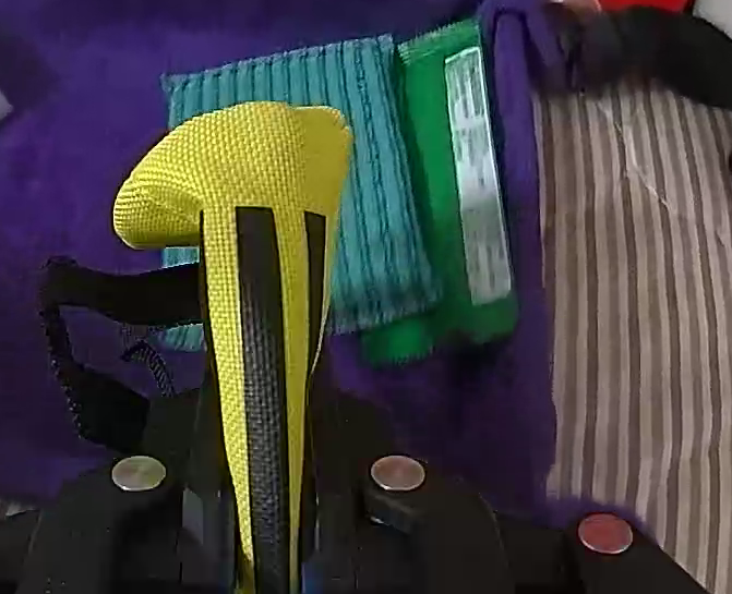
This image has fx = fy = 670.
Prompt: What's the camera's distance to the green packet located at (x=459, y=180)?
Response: The green packet located at (x=459, y=180) sits about 217 mm away.

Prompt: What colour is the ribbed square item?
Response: The ribbed square item is teal.

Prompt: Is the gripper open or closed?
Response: The gripper looks closed, with its yellow and black fingers together.

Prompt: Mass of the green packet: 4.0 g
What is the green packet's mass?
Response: 4.0 g

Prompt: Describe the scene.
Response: A yellow and black gripper hangs over a purple cloth, with a teal ribbed square and a green packet with a white label lying beneath it. A brown and beige striped fabric is on the right, and a black strap is visible on the left.

